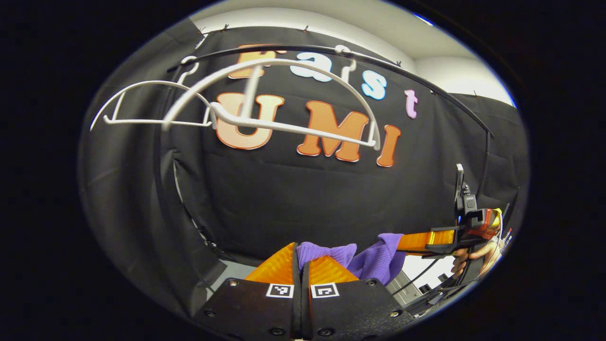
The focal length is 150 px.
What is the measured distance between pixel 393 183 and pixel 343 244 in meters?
0.62

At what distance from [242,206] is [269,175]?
0.27 metres

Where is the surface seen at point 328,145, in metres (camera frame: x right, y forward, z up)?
(0.137, 0.768, 0.159)

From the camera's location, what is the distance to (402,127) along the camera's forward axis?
74.9cm

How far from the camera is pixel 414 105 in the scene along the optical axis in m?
0.70

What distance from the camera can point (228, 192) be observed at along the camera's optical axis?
762 mm

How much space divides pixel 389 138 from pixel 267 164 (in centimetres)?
71.3

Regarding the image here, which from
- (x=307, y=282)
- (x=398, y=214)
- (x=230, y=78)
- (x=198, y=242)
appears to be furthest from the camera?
(x=398, y=214)

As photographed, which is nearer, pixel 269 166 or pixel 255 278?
pixel 255 278

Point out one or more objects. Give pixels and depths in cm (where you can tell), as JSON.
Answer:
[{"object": "purple knit garment", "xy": [322, 251]}, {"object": "dark curved rail", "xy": [427, 84]}, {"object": "black cloth wall", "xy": [293, 190], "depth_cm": 81.0}, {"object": "pale wall", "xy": [357, 32]}]

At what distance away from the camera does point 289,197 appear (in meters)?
0.82

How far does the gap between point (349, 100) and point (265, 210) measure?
32.84 inches

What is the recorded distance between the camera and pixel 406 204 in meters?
0.89

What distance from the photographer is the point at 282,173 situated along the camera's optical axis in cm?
77.2

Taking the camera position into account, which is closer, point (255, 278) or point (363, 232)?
point (255, 278)

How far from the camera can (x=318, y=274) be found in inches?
3.14

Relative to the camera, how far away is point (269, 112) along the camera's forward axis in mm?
654

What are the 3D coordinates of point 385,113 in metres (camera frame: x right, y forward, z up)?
(0.483, 0.728, 0.388)
